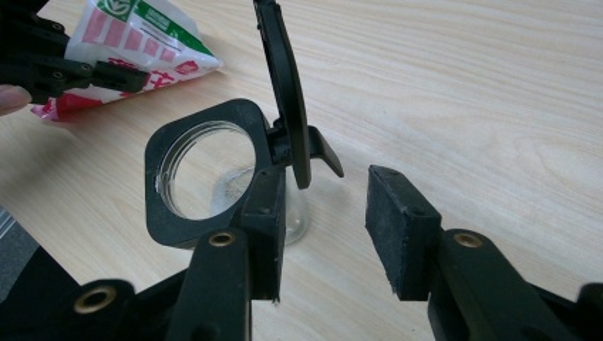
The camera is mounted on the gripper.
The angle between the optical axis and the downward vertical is 25 degrees.
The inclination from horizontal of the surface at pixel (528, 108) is 0 degrees.
